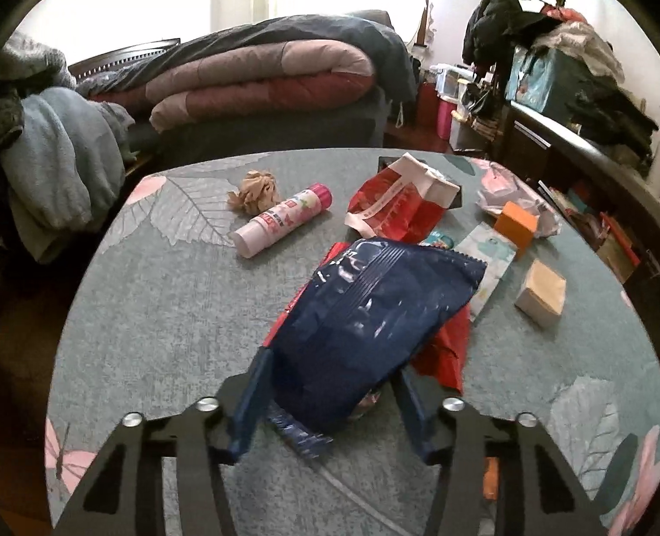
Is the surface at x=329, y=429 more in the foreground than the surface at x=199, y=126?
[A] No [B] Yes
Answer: B
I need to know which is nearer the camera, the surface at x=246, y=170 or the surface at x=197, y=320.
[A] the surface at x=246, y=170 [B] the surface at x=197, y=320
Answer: B
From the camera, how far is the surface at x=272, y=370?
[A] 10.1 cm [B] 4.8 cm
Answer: A
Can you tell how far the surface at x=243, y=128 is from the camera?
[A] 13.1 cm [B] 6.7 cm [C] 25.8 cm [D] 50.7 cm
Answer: D
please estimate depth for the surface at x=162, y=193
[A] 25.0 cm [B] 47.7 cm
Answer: A
